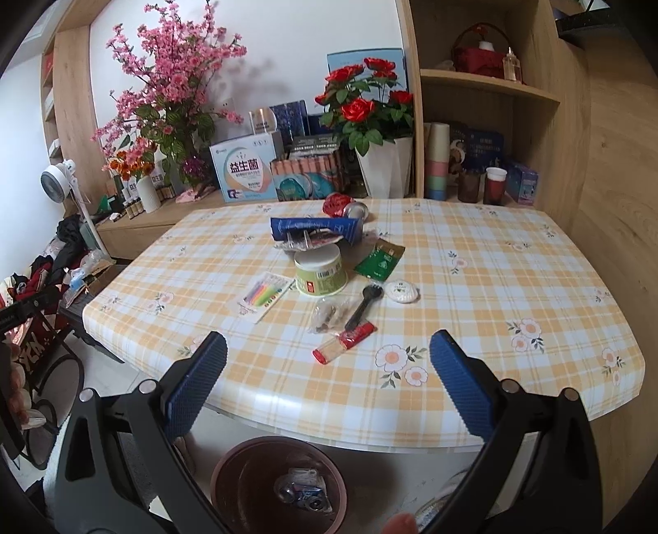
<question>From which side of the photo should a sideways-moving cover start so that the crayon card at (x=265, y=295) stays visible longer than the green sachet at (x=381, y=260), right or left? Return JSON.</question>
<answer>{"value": "right"}</answer>
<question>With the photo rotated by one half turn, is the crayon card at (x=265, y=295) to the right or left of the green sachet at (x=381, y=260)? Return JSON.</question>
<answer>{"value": "right"}</answer>
